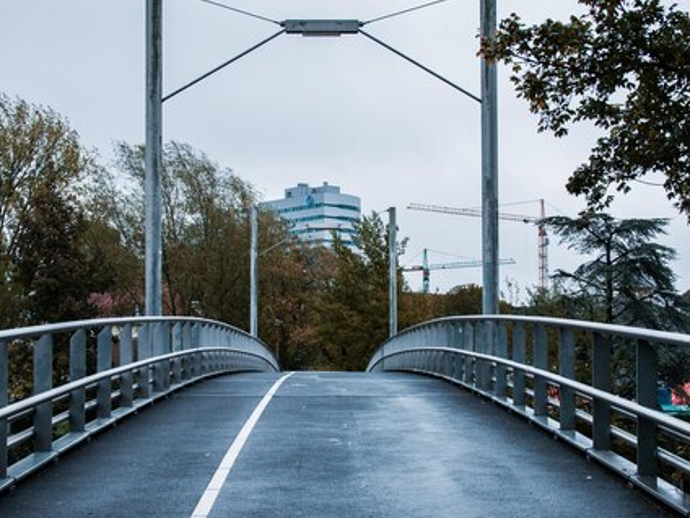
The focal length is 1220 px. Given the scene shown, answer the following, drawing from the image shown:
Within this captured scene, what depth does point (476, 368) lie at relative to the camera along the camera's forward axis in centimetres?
1901

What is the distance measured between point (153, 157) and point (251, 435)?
8.98 metres

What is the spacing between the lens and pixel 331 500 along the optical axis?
9.07 meters

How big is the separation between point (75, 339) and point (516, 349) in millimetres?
5771

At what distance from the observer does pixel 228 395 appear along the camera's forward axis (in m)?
19.9

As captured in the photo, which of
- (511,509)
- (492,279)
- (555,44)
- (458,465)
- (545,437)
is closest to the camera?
(511,509)

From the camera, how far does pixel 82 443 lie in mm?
12301

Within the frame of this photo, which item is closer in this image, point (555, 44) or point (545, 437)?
point (545, 437)

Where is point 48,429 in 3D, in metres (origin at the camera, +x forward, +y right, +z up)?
(10.95, -2.68, -1.54)

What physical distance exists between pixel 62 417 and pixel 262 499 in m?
3.67

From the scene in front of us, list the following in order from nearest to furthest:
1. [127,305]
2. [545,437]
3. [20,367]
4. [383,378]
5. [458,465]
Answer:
[458,465]
[545,437]
[383,378]
[20,367]
[127,305]

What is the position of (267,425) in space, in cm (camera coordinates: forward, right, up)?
(1437, -91, -197)

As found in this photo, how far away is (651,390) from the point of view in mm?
9068

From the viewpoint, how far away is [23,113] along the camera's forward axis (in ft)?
198

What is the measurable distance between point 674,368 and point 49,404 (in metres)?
16.0

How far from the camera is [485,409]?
1653 cm

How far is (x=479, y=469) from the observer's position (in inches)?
420

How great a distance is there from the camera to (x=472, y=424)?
1446cm

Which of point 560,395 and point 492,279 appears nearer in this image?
point 560,395

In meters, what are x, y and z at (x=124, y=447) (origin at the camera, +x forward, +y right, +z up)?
(12.35, -2.24, -1.91)

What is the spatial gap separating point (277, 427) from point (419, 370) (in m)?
15.4

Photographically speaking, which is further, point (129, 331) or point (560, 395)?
point (129, 331)

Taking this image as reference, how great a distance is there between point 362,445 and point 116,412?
3.71m
